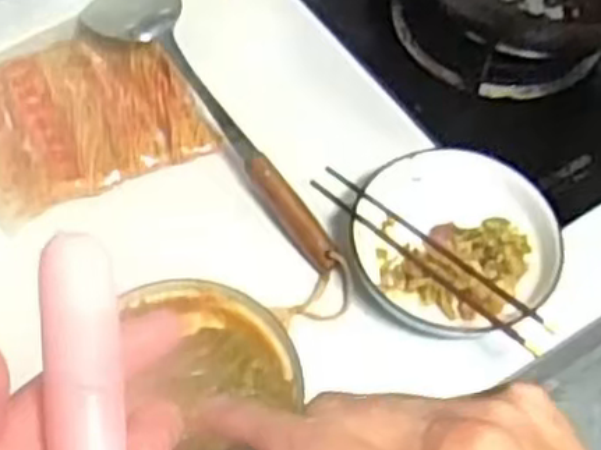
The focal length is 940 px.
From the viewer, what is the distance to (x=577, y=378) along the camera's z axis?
1.673m

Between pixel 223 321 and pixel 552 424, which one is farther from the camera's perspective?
pixel 223 321

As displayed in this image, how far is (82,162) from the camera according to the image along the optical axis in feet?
2.971

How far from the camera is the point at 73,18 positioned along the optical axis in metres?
1.012

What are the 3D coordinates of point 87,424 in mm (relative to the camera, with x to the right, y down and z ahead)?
(-68, 64, 292)

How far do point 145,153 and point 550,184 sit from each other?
1.349 feet

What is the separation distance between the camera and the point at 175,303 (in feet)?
2.755

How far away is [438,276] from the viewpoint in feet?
2.876

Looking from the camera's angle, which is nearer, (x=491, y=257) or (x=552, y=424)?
(x=552, y=424)

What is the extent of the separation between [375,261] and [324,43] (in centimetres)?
29.0

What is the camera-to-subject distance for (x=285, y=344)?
83.4 cm

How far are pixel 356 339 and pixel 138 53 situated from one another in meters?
0.378

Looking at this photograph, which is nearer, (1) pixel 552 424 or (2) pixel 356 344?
(1) pixel 552 424

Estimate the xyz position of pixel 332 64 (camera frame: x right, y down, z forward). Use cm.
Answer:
(3.2, -17.4, 105.2)

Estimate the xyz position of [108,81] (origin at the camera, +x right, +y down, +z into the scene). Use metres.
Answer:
(-0.198, -0.147, 0.960)

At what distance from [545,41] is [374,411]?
2.516ft

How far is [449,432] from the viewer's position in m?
0.280

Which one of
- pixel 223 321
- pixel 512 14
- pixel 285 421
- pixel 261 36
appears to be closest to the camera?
pixel 285 421

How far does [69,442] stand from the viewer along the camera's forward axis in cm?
28.9

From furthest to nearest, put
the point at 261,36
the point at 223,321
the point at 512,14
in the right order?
the point at 261,36 > the point at 512,14 > the point at 223,321

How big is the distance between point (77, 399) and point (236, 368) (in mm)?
513

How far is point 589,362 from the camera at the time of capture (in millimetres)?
1679

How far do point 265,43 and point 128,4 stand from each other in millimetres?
169
